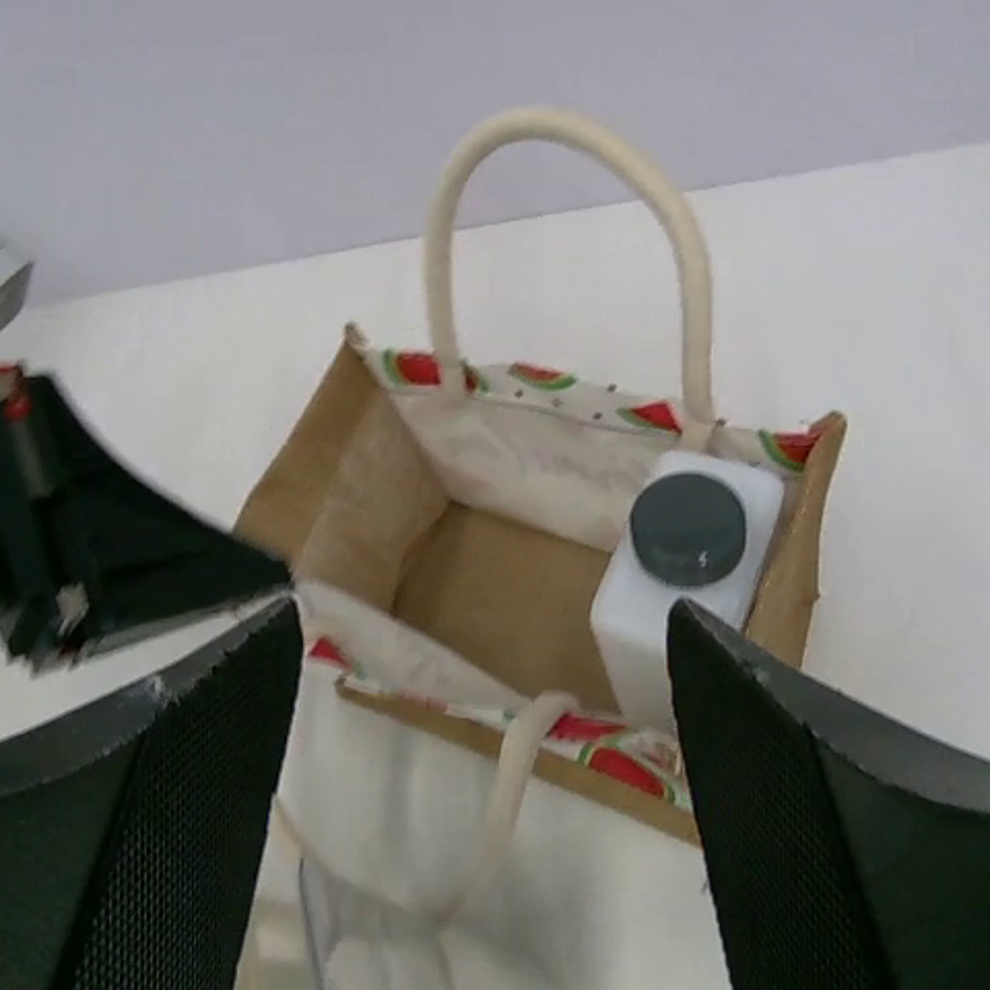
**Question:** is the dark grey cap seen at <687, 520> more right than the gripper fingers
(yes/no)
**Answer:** Yes

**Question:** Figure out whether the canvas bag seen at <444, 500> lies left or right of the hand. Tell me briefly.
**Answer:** My answer: left.

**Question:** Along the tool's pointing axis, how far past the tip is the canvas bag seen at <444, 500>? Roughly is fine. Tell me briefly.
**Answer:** 220 millimeters.

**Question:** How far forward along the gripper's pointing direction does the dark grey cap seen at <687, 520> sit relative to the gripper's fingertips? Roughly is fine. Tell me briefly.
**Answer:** That'd be 74 millimeters.

